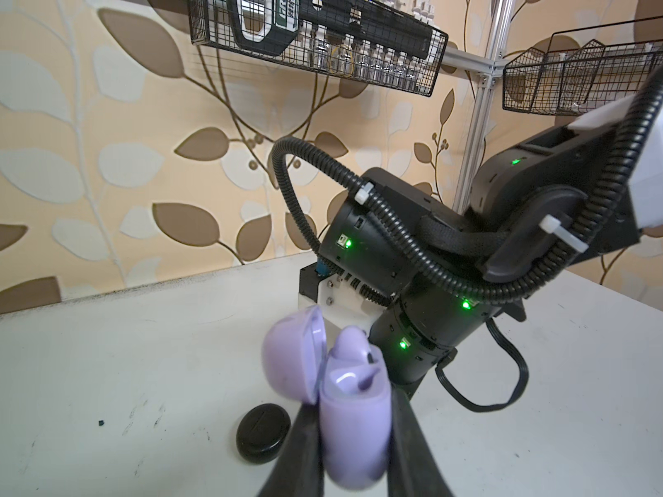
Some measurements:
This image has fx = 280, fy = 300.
Range to the spot at (364, 420)?
0.069 meters.
Estimate the camera's range to the spot at (583, 16).
0.549 meters.
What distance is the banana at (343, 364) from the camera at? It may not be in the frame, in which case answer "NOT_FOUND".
NOT_FOUND
Range to the lilac charging case at (355, 430)? It may not be in the frame, in which case answer "NOT_FOUND".
0.069 meters.
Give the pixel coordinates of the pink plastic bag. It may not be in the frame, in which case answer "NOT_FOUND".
NOT_FOUND
